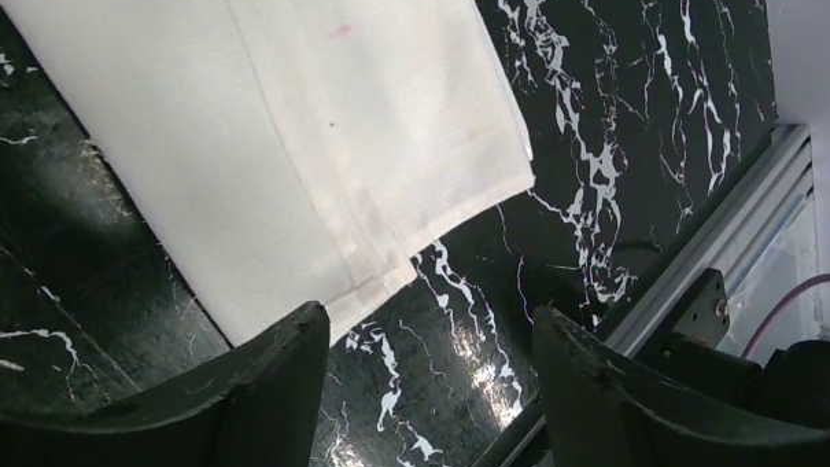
can u tell if the cloth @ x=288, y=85 is left or right of gripper
Answer:
left
how much further forward from fingertips to the cloth
Answer in centimeters. Number only.
Answer:
10.1
